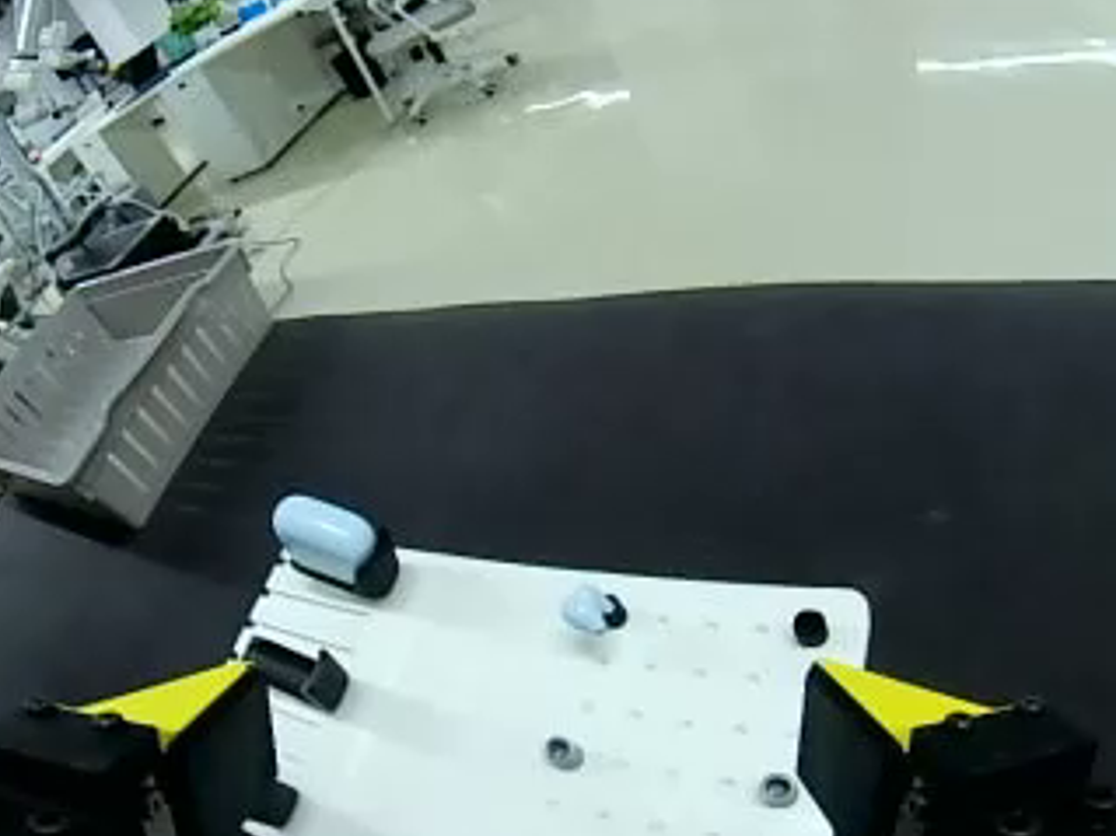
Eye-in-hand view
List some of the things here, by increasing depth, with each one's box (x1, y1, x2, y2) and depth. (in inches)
1. light blue cylindrical object: [560, 584, 623, 633], 10.8 in
2. black plastic part: [245, 637, 350, 714], 11.4 in
3. light blue cylindrical object: [273, 493, 378, 584], 12.3 in

